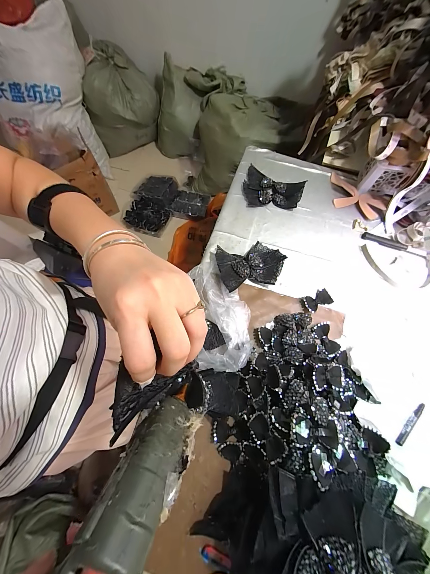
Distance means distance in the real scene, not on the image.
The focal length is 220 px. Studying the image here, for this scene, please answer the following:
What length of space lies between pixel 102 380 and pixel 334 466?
0.471 m

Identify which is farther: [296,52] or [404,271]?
[296,52]

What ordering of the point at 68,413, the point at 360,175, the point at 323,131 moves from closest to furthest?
the point at 68,413, the point at 360,175, the point at 323,131

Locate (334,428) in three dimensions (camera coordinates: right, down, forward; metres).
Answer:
(0.241, 0.283, 0.448)

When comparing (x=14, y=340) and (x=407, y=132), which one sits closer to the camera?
(x=14, y=340)

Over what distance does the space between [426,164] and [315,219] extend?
0.299 meters

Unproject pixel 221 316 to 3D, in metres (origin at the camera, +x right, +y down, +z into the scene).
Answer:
(0.019, 0.077, 0.594)

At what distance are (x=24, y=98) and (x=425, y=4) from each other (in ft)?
5.578

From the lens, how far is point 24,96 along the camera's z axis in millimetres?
1131

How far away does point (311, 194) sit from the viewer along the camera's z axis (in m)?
0.755

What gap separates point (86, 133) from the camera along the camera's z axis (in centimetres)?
135.3

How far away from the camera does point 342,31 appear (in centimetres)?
99.7

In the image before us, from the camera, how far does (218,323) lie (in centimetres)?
59.9

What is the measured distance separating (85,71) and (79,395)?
5.834ft

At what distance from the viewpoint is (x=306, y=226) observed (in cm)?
72.9

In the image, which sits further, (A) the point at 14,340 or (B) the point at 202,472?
(B) the point at 202,472

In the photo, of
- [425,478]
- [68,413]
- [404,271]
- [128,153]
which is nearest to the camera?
[68,413]

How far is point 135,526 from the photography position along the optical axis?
12.8cm

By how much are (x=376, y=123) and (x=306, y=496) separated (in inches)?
37.67

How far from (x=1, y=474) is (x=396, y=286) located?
953 mm

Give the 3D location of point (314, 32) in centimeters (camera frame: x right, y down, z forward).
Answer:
(51.7, -133.0, 111.3)

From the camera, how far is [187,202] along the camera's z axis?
1473 millimetres

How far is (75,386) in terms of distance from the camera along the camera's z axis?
0.326 metres
